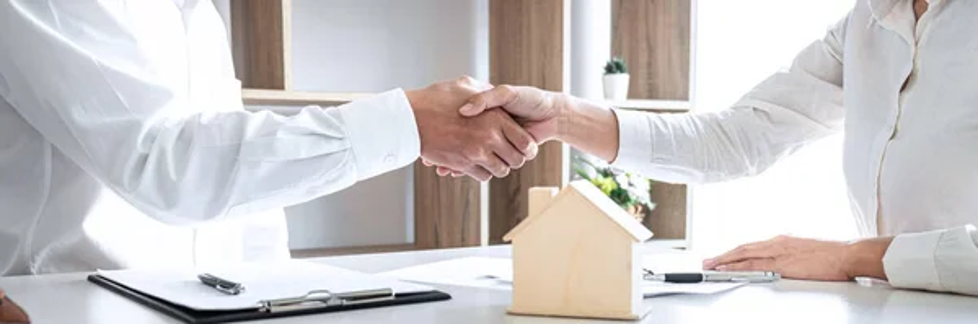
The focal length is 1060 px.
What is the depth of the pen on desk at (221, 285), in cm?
109.0
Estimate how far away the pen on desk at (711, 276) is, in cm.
121.9
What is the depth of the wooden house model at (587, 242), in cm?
95.5
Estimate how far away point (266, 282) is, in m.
1.14
